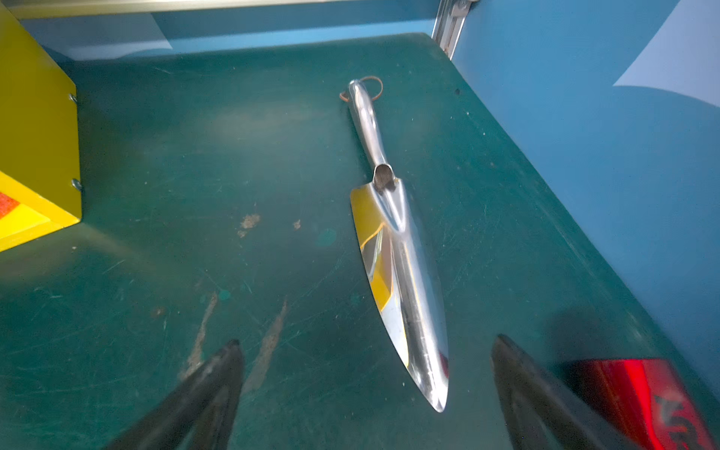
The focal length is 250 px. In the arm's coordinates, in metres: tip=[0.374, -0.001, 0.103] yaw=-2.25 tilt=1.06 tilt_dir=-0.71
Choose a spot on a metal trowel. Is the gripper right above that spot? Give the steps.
Metal trowel: at (401, 273)
Spot straight below the gripper: (351, 366)
Offset right in the picture ≈ 0.037 m
Offset up in the picture ≈ 0.058 m
Picture right, in the arm's axes = (cos(yaw), sin(yaw)) = (cos(-2.25), sin(-2.25)) = (-0.628, -0.778)
Picture up, in the arm's axes = (-sin(yaw), cos(yaw)) = (0.778, -0.628)
Move = offset right × picture right + offset up × picture up = 0.037 × (-0.628, -0.778) + 0.058 × (0.778, -0.628) = (0.022, -0.065) m
New position = tip + move = (0.374, -0.001) + (0.022, -0.065) = (0.396, -0.066) m
Distance to move = √(0.022² + (-0.065)²) = 0.069 m
Lined up (within 0.02 m)? 0.069 ≥ 0.02, so no
